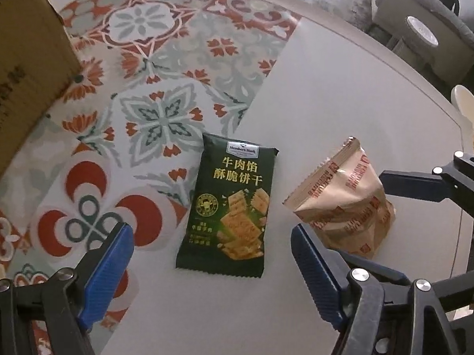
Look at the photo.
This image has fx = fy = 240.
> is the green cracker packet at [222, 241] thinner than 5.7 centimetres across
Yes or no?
Yes.
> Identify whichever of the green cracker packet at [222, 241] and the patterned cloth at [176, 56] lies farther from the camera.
It would be the patterned cloth.
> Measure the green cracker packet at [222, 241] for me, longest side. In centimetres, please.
It measures roughly 8.5 centimetres.
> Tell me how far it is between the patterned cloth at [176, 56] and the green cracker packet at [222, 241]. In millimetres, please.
It's about 156 millimetres.
